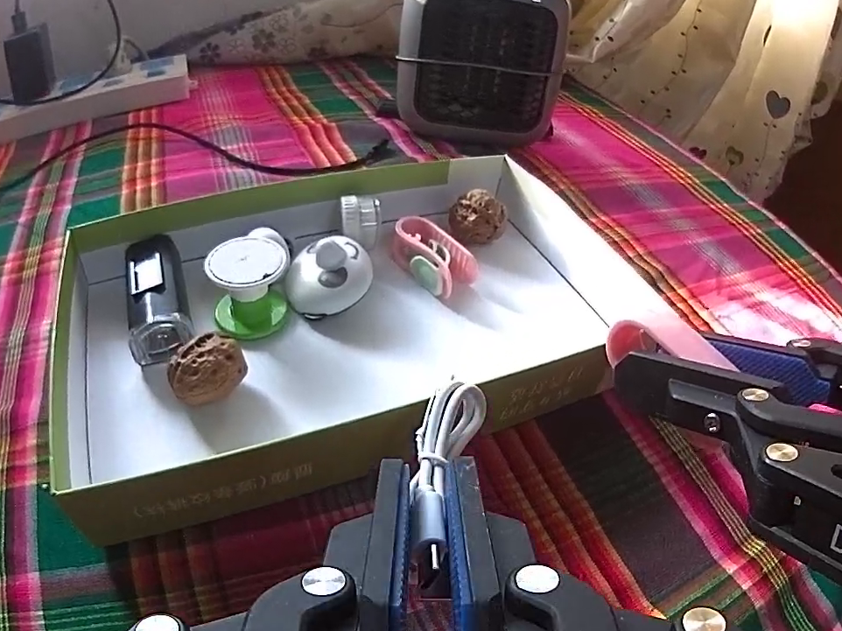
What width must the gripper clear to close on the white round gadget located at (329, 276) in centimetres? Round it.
roughly 4 cm
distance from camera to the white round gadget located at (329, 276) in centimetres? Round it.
roughly 23 cm
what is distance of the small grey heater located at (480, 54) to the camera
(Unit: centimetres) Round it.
roughly 33 cm
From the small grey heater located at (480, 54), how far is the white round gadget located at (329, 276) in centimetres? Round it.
roughly 22 cm
